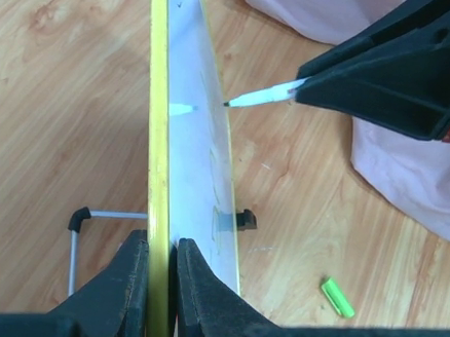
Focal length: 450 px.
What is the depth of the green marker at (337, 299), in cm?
41.9
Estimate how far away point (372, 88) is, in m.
0.241
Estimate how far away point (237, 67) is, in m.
0.507
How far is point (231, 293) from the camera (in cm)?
9.4
